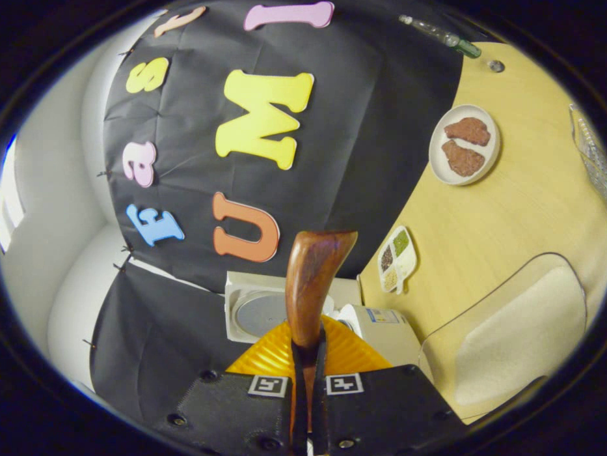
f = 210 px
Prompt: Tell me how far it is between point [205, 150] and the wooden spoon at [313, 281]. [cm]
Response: 70.4 cm

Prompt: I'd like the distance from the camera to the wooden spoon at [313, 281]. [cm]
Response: 8.6 cm

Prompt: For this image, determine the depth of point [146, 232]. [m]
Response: 0.839 m

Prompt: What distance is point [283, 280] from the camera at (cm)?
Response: 34.4 cm

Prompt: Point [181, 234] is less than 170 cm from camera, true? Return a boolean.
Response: True

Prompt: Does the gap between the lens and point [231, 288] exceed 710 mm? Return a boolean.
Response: False

